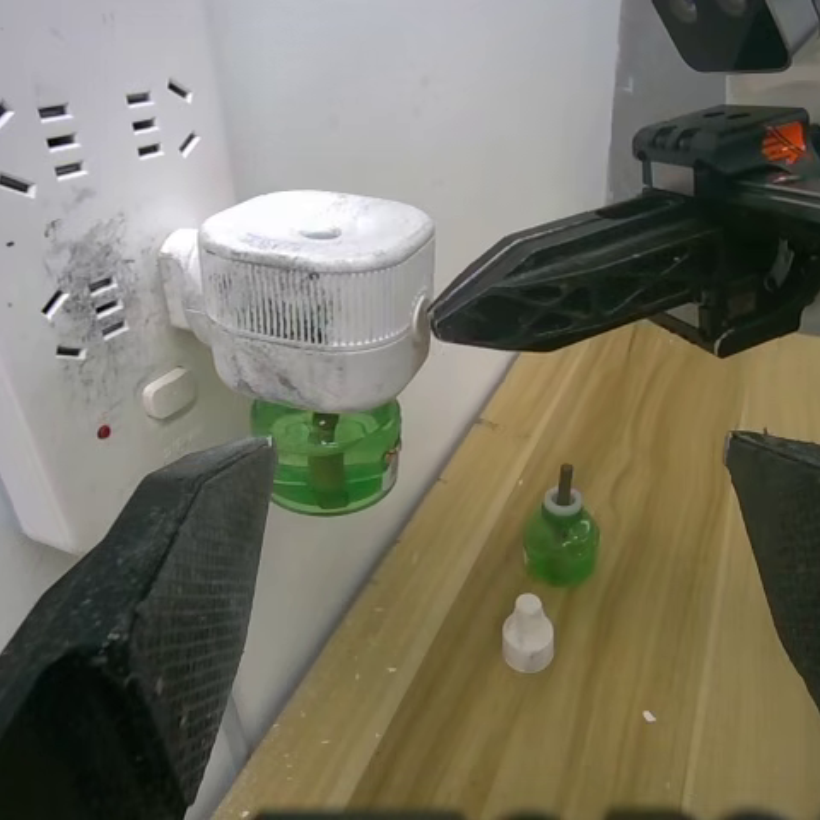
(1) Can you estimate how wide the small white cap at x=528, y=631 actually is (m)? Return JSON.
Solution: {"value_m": 0.025}
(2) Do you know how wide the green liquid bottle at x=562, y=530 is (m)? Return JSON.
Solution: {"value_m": 0.040}
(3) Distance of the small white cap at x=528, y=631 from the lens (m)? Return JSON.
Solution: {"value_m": 0.345}
